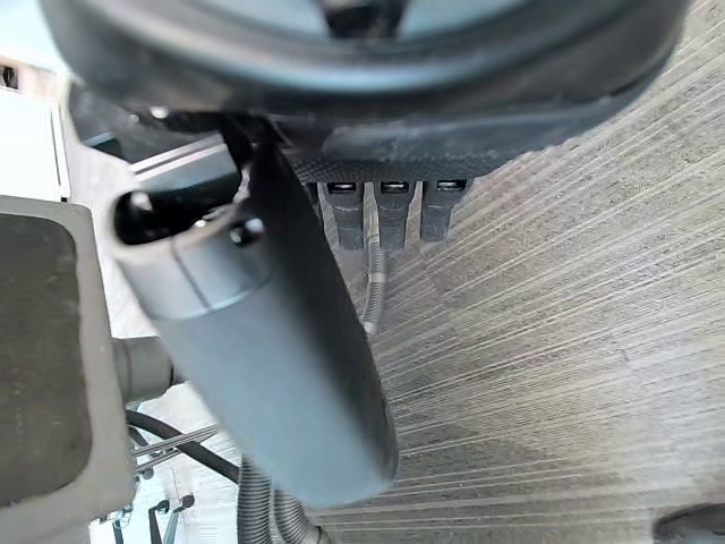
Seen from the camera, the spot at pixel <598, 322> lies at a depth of 0.57 meters.
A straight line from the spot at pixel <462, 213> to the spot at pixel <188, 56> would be 0.72 meters long.
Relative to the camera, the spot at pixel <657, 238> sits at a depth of 0.52 meters.
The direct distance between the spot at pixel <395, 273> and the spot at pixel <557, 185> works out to 0.39 meters.
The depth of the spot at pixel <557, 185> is 0.61 meters.
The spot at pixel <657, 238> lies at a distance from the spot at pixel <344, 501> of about 0.64 meters.
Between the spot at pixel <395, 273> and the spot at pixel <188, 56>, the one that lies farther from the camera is the spot at pixel <395, 273>.
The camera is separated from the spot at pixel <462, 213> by 0.72 meters.
